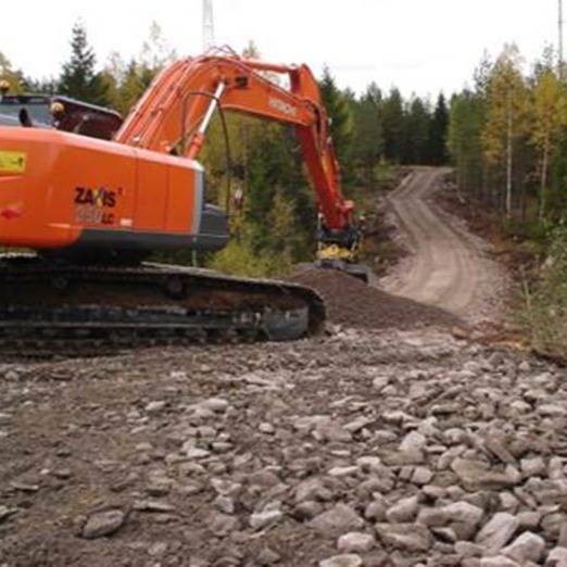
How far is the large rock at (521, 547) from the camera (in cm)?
345.9
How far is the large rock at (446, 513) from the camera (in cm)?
373.2
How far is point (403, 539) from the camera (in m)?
3.585
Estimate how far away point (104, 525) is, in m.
3.785
